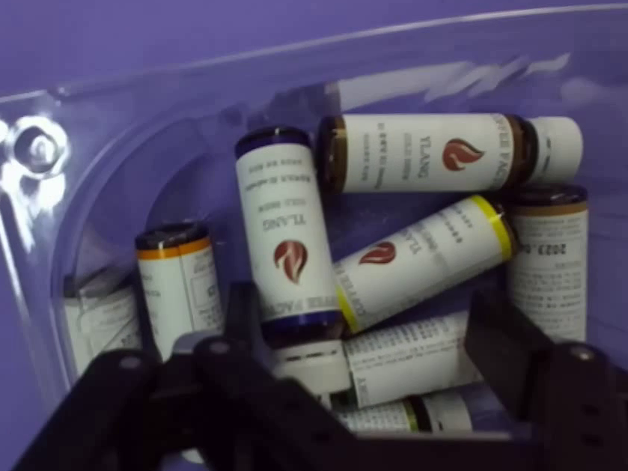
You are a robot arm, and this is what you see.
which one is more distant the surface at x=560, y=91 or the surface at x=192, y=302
The surface at x=560, y=91 is the more distant one.
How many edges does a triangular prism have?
Nine
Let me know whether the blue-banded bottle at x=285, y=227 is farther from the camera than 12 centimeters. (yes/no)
yes
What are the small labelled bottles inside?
A clear plastic container
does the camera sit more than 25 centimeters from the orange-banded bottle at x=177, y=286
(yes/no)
no
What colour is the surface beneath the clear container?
Purple-blue
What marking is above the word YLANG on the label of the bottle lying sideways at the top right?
A reddish-brown flame- or leaf-like logo
